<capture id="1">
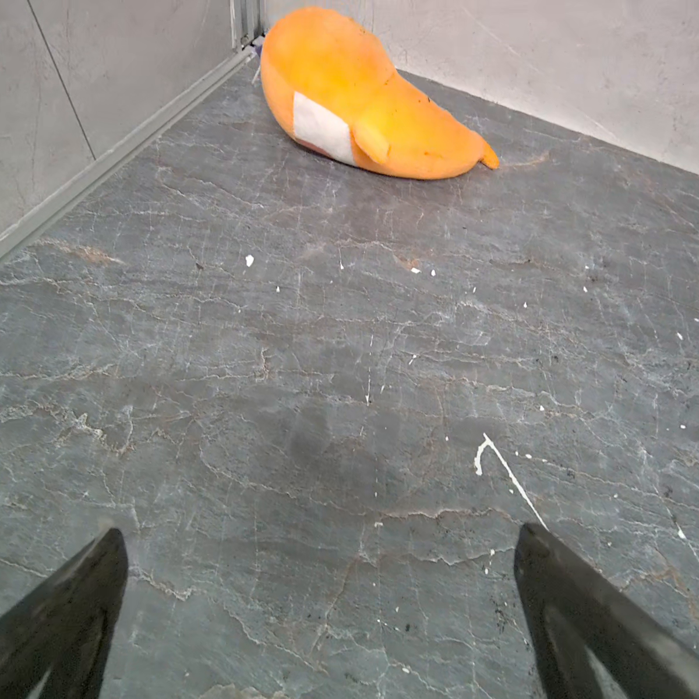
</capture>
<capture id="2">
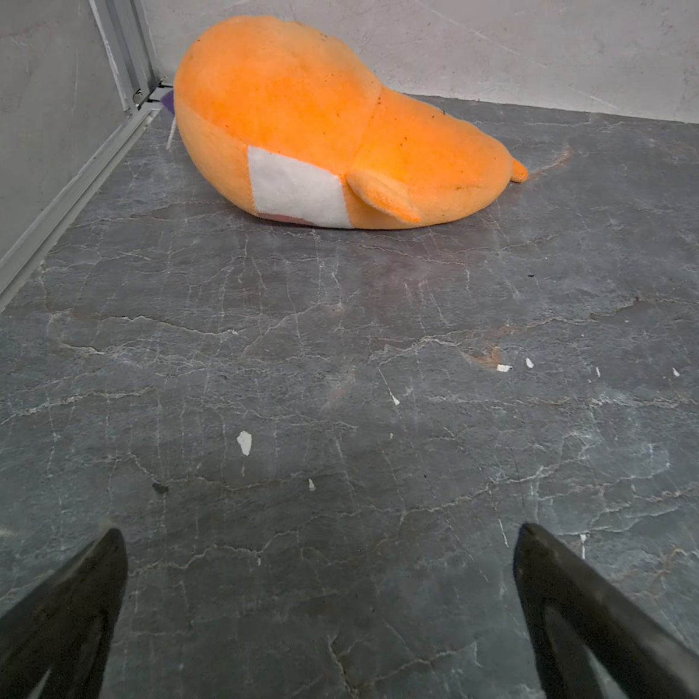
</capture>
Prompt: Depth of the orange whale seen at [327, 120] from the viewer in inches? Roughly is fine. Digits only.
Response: 8

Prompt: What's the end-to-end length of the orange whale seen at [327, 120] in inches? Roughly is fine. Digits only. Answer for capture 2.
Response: 6

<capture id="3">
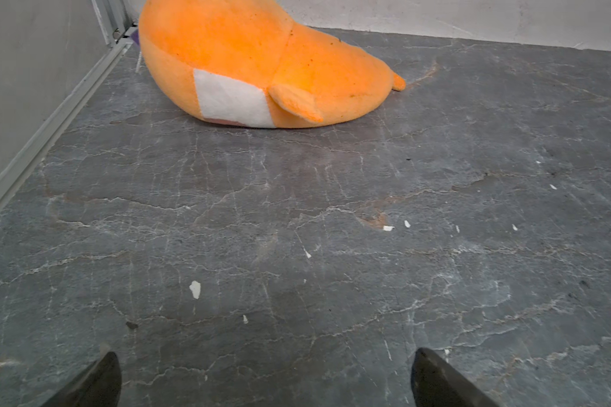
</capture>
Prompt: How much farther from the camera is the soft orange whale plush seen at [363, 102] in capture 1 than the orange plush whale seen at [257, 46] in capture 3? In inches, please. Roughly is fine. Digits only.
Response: 5

